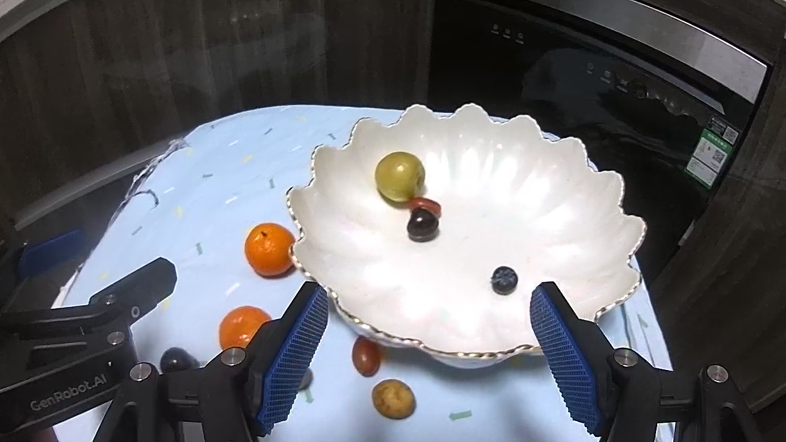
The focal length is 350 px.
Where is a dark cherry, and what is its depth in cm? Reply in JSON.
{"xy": [422, 226], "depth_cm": 29.8}
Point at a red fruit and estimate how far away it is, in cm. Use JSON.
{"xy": [366, 356], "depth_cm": 21.4}
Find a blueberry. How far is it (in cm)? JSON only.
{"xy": [503, 280], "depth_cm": 26.2}
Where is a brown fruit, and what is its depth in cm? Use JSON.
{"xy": [393, 398], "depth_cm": 18.6}
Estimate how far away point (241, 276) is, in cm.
26.6
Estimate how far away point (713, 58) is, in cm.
27.4
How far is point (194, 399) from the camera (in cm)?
5.9
